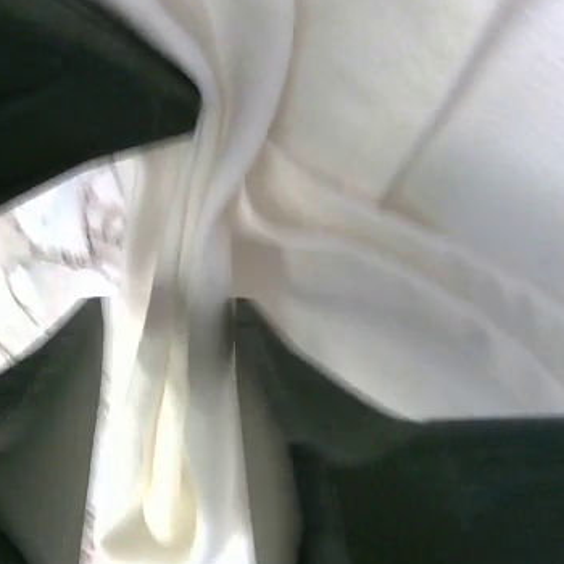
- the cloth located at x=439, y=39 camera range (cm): 12
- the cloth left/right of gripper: right
